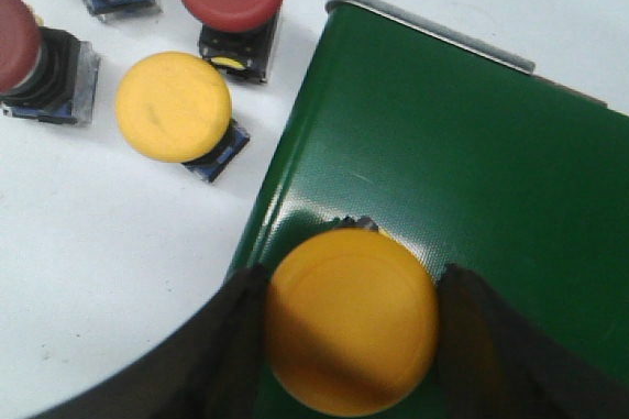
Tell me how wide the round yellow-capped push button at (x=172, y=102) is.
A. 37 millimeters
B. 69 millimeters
A. 37 millimeters
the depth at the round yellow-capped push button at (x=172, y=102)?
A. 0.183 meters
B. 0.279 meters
A. 0.183 meters
